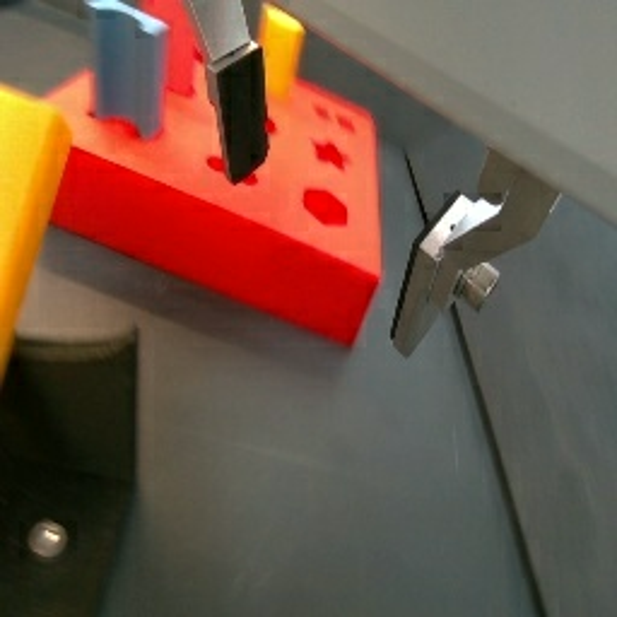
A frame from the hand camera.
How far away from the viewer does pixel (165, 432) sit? 7.5 in
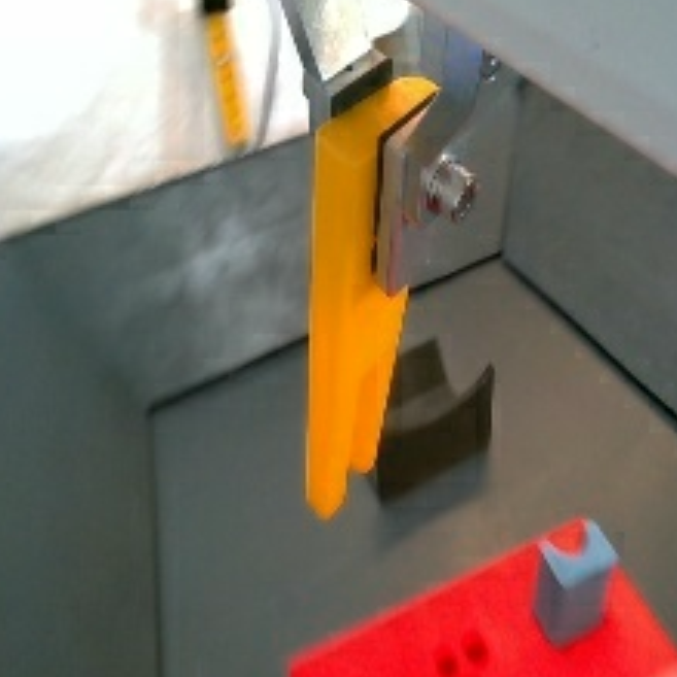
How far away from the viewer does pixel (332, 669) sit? 12.3 in
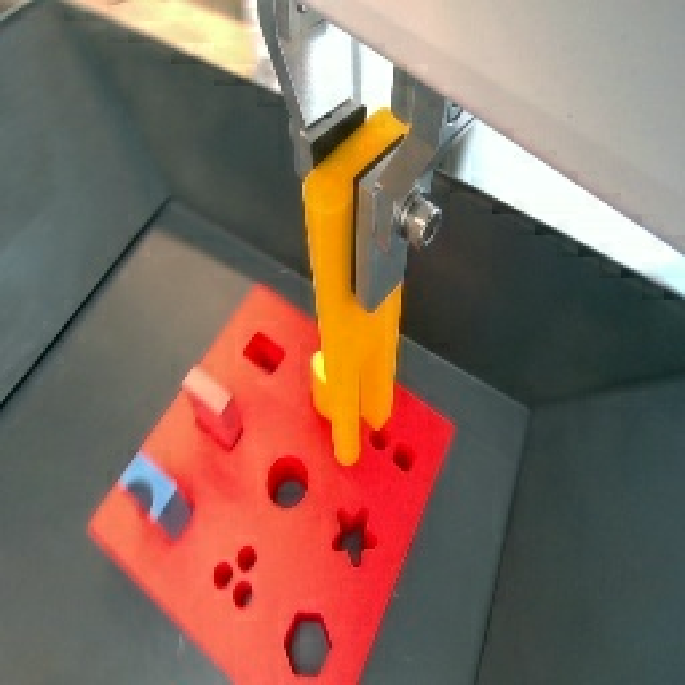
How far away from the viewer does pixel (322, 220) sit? 5.2 in
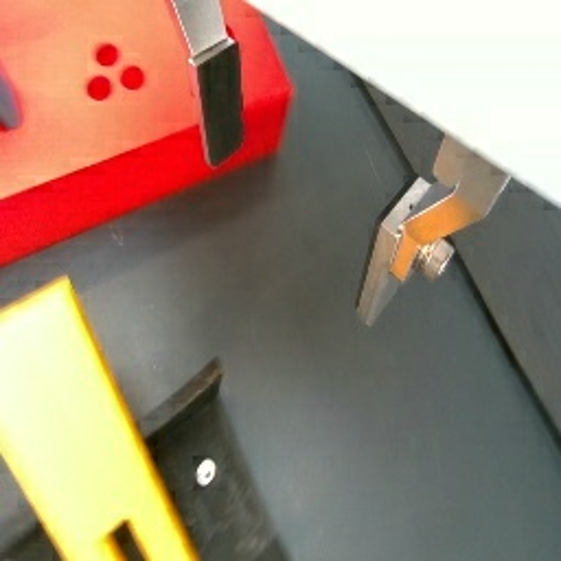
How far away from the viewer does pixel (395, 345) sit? 9.9 in
